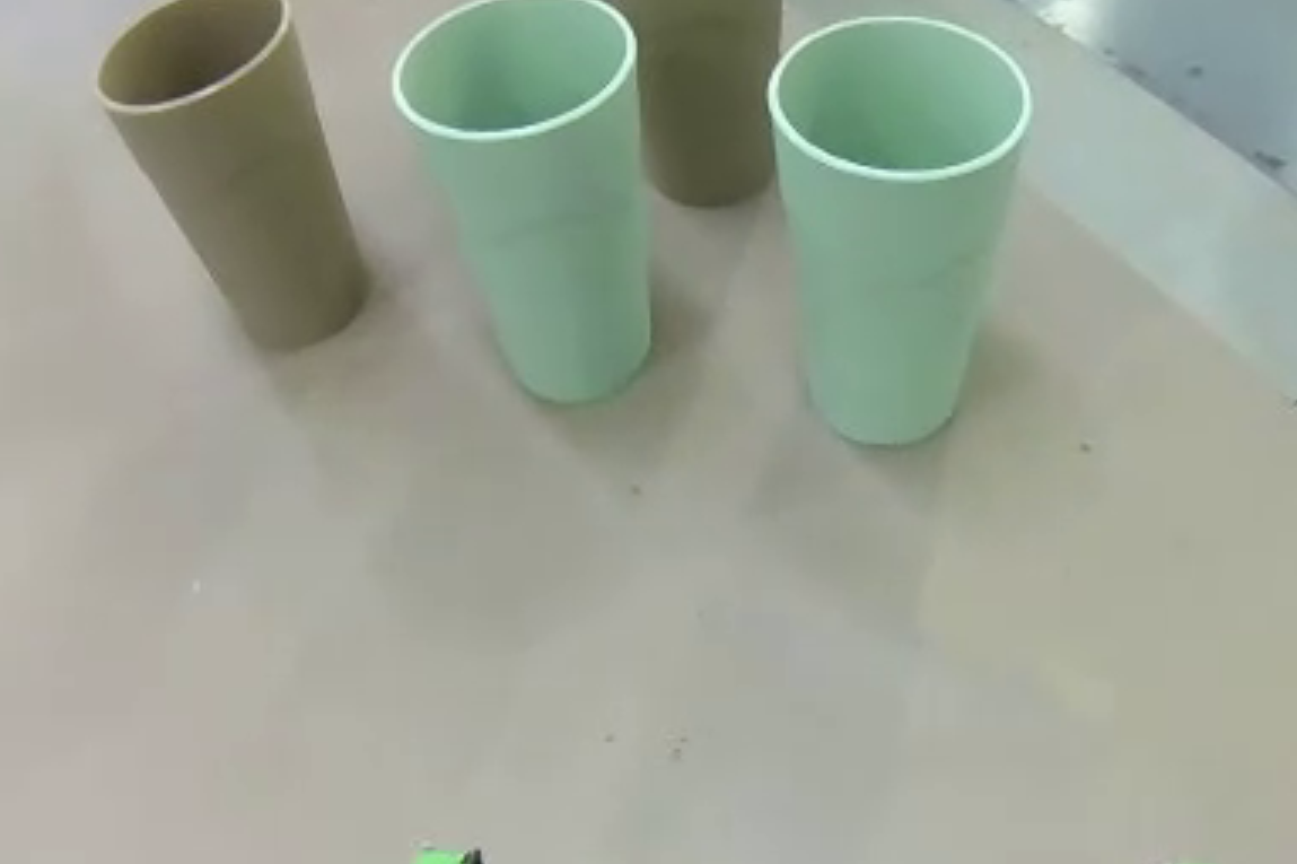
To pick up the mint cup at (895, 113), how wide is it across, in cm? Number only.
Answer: 7.2
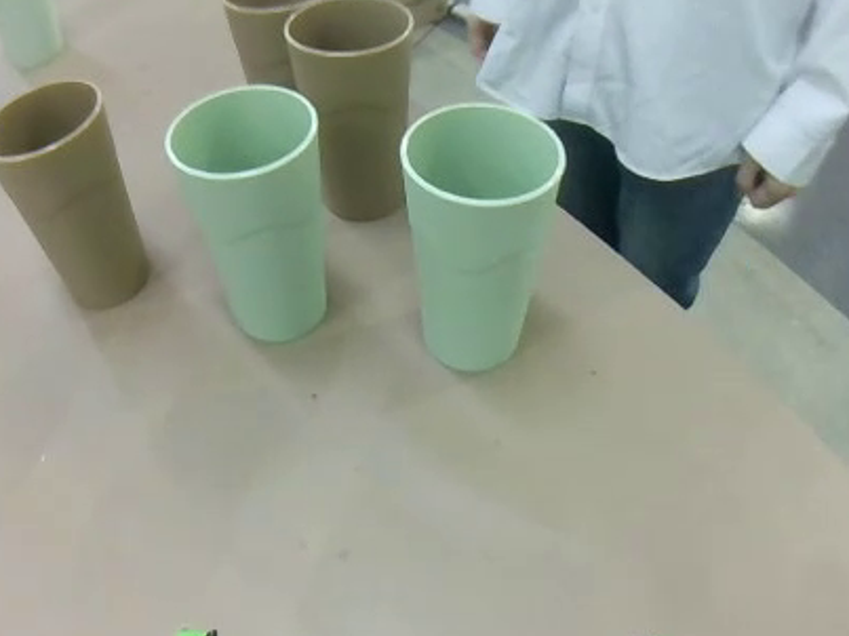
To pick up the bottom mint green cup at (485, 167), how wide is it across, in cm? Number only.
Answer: 7.5
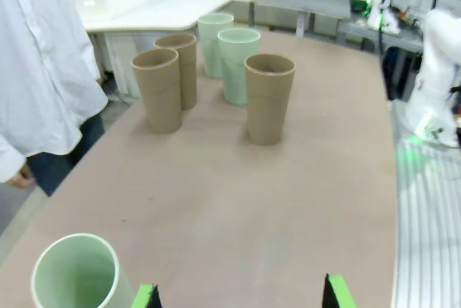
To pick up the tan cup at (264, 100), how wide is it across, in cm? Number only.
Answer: 7.0
